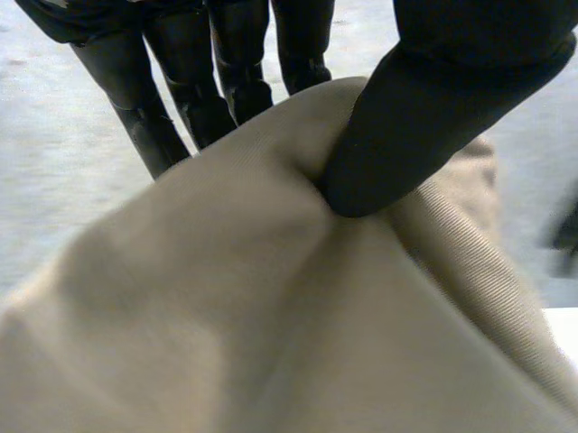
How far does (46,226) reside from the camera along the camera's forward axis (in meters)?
0.51

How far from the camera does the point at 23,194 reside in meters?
0.51

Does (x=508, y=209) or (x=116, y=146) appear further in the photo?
(x=508, y=209)

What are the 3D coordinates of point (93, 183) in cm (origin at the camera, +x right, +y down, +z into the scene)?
(-30.7, -5.6, 55.0)

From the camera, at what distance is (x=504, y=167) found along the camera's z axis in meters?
0.93

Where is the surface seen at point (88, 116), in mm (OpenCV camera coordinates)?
(-327, -167, 569)

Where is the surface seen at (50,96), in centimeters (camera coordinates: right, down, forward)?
(-38.0, -19.5, 55.7)

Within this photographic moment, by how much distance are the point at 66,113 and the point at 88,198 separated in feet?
0.47

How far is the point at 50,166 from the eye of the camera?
0.53 m

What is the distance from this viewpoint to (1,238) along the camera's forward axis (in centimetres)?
48.9

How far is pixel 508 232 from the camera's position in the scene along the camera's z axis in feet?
2.86

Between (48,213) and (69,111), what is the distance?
0.557 feet

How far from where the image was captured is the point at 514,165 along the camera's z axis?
949 millimetres

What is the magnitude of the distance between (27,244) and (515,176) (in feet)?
3.54

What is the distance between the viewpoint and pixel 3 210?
49.7cm

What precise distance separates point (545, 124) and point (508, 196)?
1.106 ft

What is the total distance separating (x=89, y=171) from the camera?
55.3cm

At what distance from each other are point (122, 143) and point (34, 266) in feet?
0.74

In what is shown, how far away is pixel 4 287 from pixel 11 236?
0.07m
